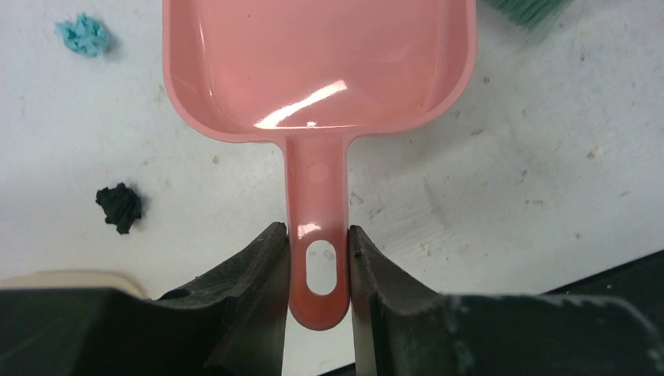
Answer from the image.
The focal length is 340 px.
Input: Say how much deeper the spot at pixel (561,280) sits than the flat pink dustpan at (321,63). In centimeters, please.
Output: 12.4
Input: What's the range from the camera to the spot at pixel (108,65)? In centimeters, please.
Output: 34.1
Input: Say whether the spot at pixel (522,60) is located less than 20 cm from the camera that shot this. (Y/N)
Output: N
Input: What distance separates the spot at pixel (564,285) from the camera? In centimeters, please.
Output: 29.7
